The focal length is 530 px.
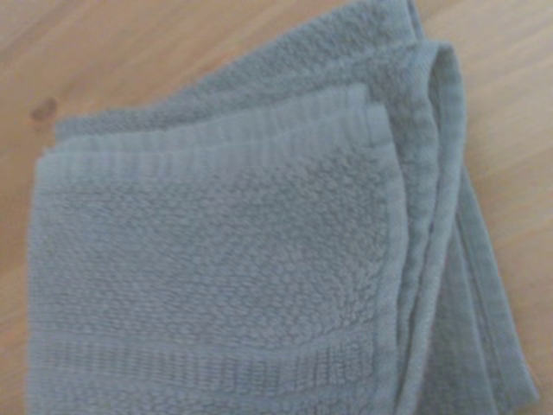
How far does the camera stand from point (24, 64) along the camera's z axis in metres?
0.349

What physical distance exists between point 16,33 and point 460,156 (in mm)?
311

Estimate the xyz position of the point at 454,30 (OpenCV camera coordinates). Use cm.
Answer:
(7.0, -7.0, 20.9)

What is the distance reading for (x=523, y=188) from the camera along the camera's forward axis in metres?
0.187

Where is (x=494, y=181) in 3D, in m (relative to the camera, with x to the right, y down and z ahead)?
(0.079, -0.010, 0.192)

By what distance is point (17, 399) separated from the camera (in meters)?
0.297

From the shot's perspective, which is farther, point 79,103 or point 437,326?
point 79,103

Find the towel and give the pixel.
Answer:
(225, 269)

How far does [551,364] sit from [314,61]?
140 mm

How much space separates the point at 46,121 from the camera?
326 millimetres

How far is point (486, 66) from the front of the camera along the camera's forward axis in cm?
20.0

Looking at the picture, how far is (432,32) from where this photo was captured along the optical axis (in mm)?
213

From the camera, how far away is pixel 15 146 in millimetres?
338

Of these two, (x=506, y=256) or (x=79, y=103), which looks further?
(x=79, y=103)

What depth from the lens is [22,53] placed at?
35.4 centimetres

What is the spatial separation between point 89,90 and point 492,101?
0.222 metres
